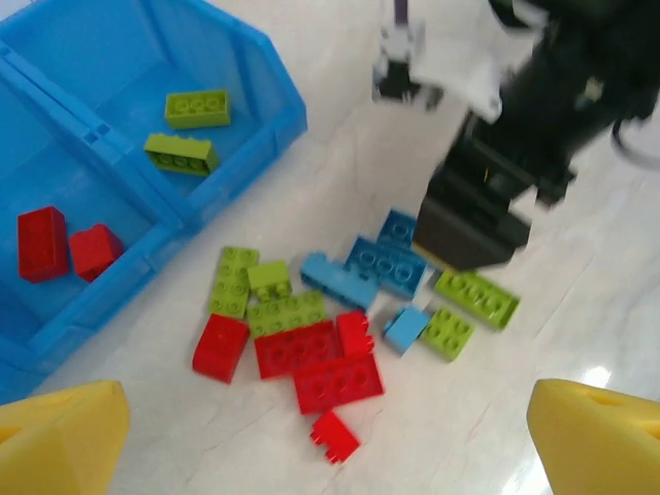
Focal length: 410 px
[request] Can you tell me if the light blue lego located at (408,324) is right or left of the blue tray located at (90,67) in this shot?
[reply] right
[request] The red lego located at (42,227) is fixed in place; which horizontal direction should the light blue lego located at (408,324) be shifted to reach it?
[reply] left
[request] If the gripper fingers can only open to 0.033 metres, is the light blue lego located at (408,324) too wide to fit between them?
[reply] no
